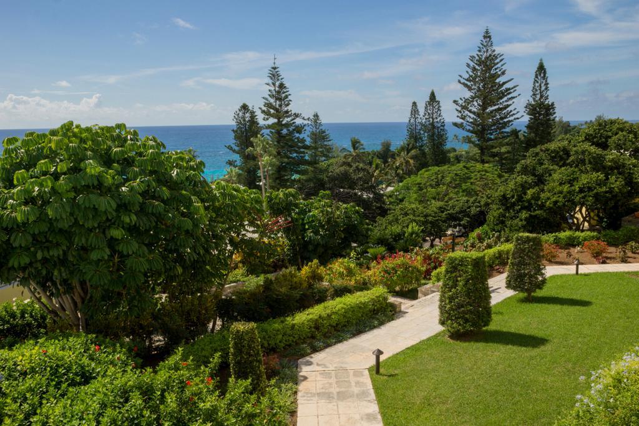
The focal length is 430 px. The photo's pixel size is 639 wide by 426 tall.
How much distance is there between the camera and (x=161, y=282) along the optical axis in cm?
878

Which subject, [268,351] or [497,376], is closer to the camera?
[497,376]

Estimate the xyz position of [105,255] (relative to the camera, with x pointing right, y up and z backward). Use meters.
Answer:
(-3.30, -0.65, -6.70)

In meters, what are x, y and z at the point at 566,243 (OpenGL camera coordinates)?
(9.30, -1.15, -16.33)

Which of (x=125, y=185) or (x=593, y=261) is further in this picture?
(x=593, y=261)

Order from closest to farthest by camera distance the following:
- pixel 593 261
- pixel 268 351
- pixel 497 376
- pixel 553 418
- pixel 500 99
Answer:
pixel 553 418 < pixel 497 376 < pixel 268 351 < pixel 593 261 < pixel 500 99

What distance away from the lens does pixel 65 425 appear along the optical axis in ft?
12.3

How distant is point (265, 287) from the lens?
10.1m

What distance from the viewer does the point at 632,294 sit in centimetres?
1051

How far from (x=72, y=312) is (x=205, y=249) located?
2.79m

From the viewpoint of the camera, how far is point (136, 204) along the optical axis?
683 cm

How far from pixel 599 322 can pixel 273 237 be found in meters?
7.75

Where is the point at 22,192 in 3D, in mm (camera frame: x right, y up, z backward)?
(-4354, 302, -6375)

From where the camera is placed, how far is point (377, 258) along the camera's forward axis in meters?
14.7

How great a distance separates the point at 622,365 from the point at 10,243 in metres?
8.25

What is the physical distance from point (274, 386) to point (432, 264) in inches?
348

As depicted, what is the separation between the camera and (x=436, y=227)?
1866cm

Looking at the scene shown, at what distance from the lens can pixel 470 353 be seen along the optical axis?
25.5ft

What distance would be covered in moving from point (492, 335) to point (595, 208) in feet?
35.6

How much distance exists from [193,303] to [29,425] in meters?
4.90

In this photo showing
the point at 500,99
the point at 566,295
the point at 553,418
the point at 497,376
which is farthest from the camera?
the point at 500,99

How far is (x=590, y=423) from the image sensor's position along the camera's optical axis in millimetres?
4047

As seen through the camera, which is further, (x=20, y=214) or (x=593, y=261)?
(x=593, y=261)
